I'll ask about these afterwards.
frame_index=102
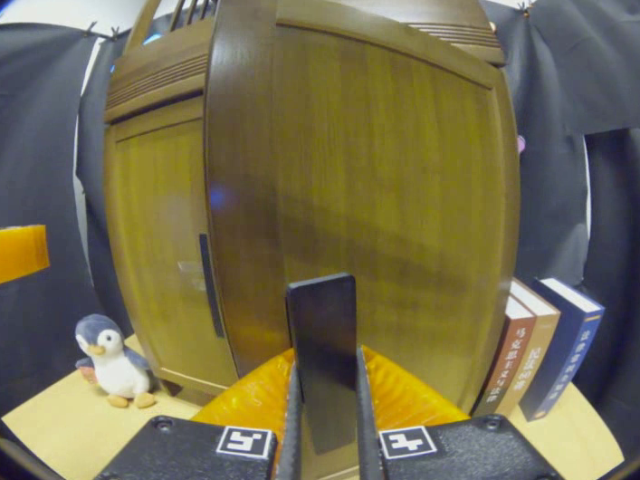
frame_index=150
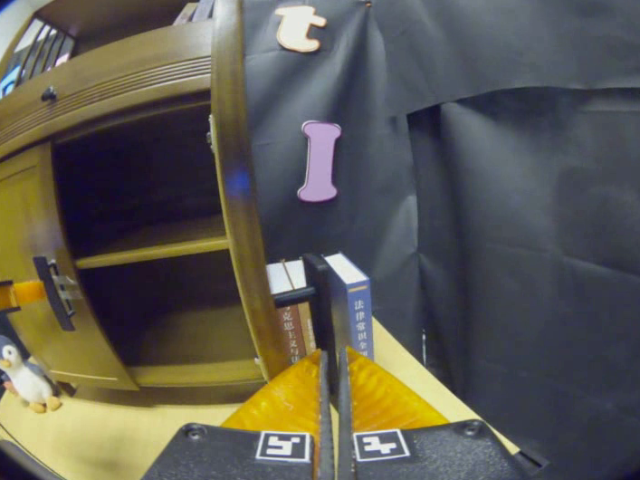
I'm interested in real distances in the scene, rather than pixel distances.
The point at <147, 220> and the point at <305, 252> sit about sixty-three centimetres from each other.
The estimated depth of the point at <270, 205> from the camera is one hundred centimetres.
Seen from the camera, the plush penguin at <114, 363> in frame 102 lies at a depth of forty-two centimetres.
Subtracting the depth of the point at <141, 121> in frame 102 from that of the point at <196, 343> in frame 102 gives nine centimetres.
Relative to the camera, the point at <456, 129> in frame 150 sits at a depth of sixty-four centimetres.
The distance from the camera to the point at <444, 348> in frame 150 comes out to ninety-seven centimetres.
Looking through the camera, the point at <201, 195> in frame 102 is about thirty-two centimetres away.
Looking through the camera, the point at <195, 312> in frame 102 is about thirty-seven centimetres away.
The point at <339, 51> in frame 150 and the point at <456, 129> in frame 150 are sixty-one centimetres apart.
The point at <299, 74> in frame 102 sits thirteen centimetres from the camera.
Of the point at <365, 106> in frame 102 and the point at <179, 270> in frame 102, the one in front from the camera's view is the point at <365, 106> in frame 102.
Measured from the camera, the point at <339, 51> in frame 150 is eighty-eight centimetres away.
